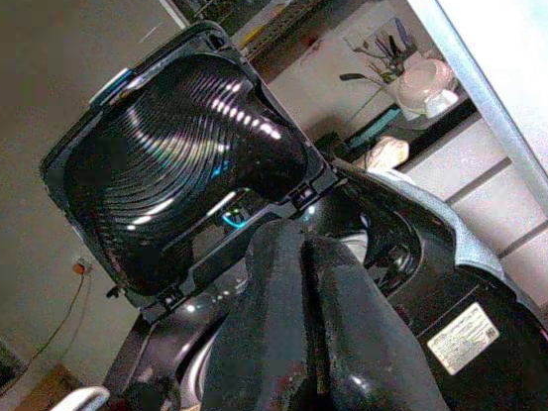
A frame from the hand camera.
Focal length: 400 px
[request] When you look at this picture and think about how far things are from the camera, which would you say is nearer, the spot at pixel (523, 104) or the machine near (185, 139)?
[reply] spot at pixel (523, 104)
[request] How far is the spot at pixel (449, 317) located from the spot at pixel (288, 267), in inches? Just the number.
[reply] 15.6
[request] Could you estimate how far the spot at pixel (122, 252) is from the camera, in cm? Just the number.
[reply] 76.4
